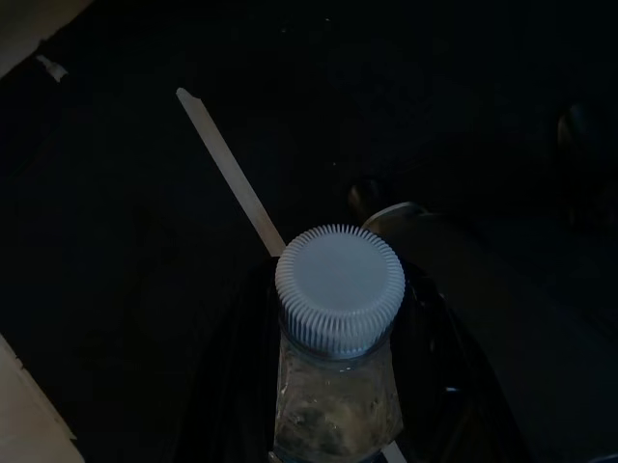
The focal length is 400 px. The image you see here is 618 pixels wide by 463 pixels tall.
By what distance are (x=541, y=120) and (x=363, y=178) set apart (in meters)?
0.262

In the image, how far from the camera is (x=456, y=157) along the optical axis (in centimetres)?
56.3

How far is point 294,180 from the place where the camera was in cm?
57.9

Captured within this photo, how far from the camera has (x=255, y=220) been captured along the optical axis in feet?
1.954

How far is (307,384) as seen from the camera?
0.083 meters

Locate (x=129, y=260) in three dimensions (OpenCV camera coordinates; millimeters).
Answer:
(-299, 49, 634)

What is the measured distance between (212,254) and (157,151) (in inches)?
6.96

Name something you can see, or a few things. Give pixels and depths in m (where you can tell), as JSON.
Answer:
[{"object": "pale ribbed cap", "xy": [338, 287], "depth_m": 0.080}, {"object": "clear bottle", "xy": [338, 387]}]

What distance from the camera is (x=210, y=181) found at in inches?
23.32

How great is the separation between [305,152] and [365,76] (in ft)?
0.443

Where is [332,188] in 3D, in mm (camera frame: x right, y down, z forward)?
(28, -62, 578)

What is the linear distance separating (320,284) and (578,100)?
0.621m

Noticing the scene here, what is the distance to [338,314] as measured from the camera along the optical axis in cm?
7.6

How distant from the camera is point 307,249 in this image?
8.8cm

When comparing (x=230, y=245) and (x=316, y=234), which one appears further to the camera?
(x=230, y=245)

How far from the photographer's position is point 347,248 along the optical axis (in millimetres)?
87

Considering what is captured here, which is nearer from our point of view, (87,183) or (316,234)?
(316,234)
